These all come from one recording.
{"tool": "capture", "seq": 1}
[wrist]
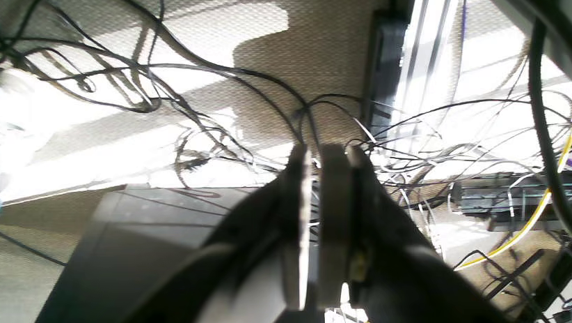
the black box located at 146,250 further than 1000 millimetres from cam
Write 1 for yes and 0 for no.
0

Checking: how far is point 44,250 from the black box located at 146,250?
Approximately 512 millimetres.

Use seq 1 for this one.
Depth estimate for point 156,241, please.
I'd say 726 millimetres.

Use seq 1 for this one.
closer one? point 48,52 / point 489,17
Point 489,17 is nearer.

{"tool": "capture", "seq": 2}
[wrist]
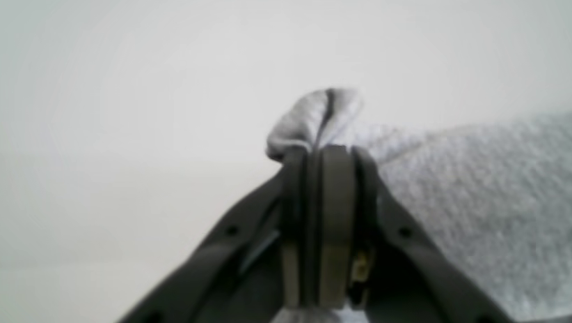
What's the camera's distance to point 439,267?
Depth: 70 millimetres.

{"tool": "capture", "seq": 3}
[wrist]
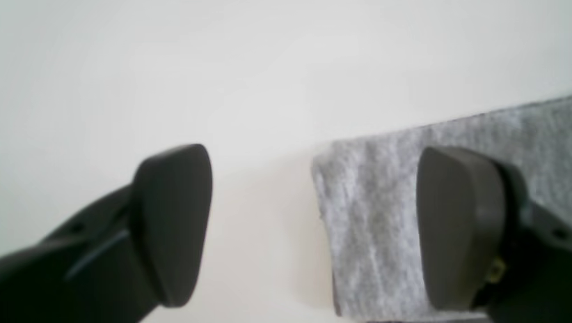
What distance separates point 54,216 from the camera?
It's roughly 288 millimetres from the lens.

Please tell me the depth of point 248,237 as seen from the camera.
Looks like 212 millimetres.

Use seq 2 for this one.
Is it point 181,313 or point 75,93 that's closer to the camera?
Point 181,313 is in front.

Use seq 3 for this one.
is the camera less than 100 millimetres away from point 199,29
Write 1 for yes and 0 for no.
0

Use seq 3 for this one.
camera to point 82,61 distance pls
Around 277 millimetres.

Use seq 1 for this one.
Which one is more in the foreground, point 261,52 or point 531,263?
Closer: point 261,52

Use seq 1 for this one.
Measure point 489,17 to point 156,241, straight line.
Looks like 689 millimetres.

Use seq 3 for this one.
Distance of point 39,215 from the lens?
Estimated at 297 millimetres.

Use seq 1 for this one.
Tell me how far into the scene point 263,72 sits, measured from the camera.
It's roughly 669 millimetres from the lens.

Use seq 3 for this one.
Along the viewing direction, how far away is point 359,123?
Its depth is about 184 millimetres.

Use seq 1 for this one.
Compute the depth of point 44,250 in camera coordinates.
1040 millimetres from the camera.

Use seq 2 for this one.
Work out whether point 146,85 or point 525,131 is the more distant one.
Probably point 146,85.

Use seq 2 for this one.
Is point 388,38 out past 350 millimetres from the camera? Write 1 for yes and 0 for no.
0

